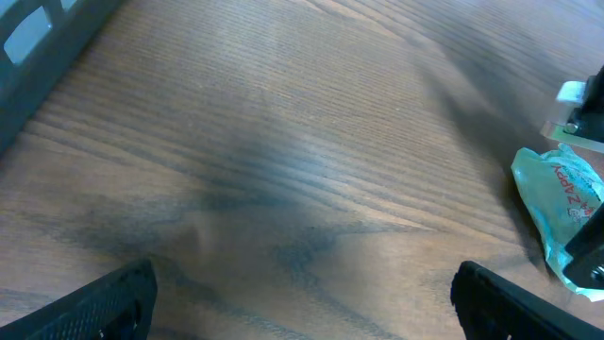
From the lens, the surface at (x=357, y=194) is about 21.3 cm away.
The front-to-back separation from the surface at (x=68, y=263) back to the surface at (x=530, y=69) is 19.9 cm.
The segment joining the surface at (x=530, y=69) and the surface at (x=394, y=149) has a length of 23.8 cm.
By my estimate, the surface at (x=498, y=232) is 24.1 cm from the camera.
Between the surface at (x=124, y=253) and the surface at (x=394, y=149), the lens is nearest to the surface at (x=124, y=253).
The distance separating the surface at (x=357, y=194) and the surface at (x=68, y=263) is roughly 16.7 cm.
The depth at the surface at (x=243, y=88) is 21.4 cm.
